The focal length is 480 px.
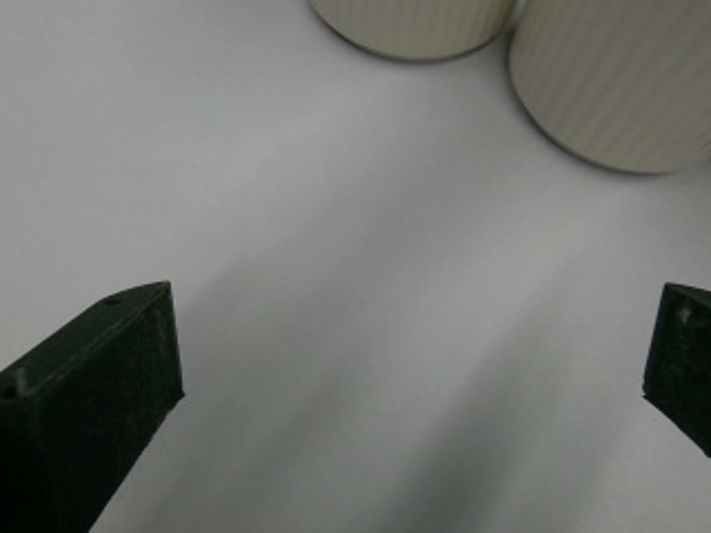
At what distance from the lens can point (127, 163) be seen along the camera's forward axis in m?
0.161

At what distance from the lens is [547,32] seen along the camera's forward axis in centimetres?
14.9

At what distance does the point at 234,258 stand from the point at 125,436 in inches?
3.32

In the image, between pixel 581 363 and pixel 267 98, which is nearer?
pixel 581 363

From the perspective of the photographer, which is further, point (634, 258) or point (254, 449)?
point (634, 258)

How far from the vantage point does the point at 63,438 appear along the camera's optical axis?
0.057m

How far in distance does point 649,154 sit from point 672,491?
101mm

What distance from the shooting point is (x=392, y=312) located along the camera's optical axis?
144 millimetres

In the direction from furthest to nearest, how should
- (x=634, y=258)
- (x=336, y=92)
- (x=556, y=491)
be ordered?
(x=336, y=92) > (x=634, y=258) > (x=556, y=491)

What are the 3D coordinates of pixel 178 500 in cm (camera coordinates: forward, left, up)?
(12.2, 4.4, -5.9)

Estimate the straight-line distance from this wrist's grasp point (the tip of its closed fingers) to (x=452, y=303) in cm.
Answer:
3.7

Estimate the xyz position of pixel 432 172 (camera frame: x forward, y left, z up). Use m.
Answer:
(0.165, -0.026, 0.032)

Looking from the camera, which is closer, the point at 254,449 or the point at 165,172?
the point at 254,449

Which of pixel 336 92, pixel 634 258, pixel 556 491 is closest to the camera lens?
pixel 556 491

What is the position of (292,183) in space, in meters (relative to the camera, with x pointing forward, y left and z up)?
(0.161, 0.021, 0.028)

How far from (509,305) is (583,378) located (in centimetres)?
2.9

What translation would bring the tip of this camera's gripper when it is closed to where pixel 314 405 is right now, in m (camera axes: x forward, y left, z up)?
(0.019, 0.024, -0.030)

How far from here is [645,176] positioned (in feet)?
0.552

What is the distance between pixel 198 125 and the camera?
6.64 inches

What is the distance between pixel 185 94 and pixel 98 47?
0.040 metres

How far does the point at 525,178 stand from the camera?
0.543ft

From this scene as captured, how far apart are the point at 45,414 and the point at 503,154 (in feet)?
0.506

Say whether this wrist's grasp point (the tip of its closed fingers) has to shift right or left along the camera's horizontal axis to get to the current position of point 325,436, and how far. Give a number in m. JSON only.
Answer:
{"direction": "left", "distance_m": 0.021}

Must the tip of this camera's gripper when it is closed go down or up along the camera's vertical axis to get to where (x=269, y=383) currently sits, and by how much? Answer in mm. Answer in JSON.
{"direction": "down", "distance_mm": 25}

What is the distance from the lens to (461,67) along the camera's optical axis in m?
0.184

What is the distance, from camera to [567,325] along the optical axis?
0.145 meters
